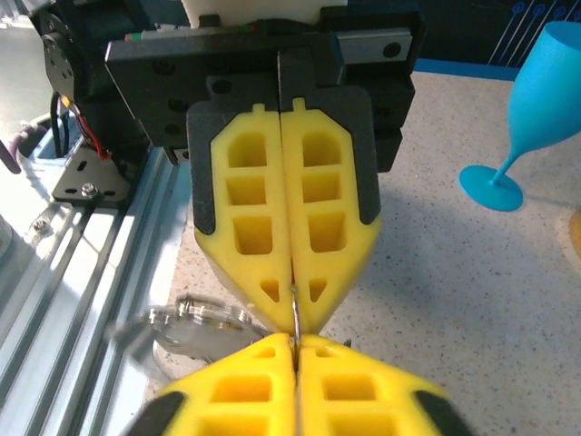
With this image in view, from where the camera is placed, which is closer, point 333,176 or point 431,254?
point 333,176

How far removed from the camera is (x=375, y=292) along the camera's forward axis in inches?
12.00

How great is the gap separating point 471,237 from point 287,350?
0.333 metres

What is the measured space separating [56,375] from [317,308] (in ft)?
0.768

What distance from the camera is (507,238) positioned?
1.190 feet

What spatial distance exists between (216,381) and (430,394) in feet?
0.129

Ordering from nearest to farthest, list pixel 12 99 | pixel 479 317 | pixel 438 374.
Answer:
pixel 438 374 → pixel 479 317 → pixel 12 99

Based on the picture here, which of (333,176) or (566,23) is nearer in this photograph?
(333,176)

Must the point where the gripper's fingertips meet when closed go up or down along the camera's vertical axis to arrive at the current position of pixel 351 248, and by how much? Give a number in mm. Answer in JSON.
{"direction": "up", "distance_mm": 28}

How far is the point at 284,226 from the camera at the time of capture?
95mm

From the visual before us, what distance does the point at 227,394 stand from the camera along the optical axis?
71 millimetres

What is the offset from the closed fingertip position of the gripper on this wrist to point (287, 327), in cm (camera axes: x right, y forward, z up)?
(-0.3, -0.2, 0.8)

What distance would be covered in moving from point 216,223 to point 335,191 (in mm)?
34

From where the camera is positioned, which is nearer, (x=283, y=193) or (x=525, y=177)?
(x=283, y=193)

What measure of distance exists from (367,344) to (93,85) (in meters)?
0.304

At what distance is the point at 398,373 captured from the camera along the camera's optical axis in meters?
0.069

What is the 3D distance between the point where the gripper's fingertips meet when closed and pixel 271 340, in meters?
0.011

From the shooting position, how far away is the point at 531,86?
0.305m

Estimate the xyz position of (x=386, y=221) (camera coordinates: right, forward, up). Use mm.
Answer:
(96, 361, 0)

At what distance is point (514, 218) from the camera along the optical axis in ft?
1.260

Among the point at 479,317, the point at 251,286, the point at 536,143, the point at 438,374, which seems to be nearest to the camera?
the point at 251,286

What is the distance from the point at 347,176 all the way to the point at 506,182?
15.74 inches

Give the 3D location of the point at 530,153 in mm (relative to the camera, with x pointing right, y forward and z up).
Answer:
(318, 469, 91)

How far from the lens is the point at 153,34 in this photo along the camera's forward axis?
0.354ft

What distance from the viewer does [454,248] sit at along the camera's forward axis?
1.138 feet

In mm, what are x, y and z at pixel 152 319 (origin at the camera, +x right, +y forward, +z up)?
(-105, 267, -74)

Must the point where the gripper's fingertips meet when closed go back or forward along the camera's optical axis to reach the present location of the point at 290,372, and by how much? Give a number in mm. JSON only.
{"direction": "back", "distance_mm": 23}
